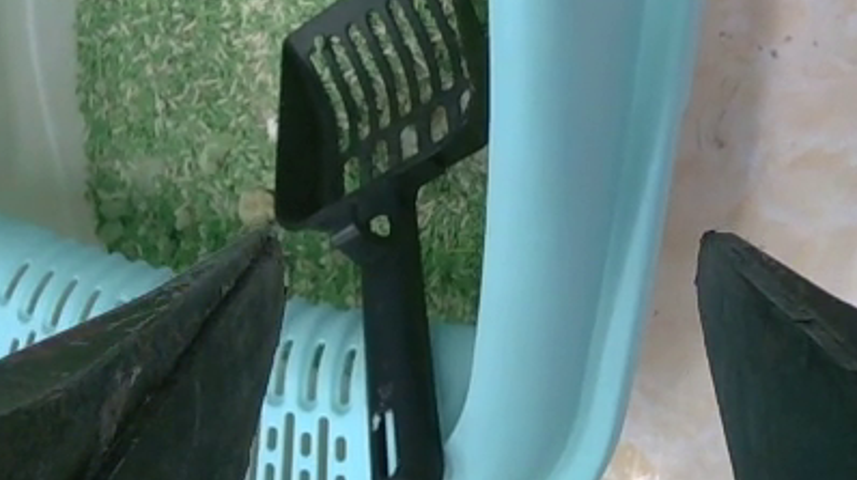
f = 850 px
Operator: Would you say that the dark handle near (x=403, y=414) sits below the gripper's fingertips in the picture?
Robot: yes
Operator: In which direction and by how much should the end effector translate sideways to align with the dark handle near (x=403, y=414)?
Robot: 0.030 metres to the left
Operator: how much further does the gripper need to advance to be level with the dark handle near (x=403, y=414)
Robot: 0.016 metres
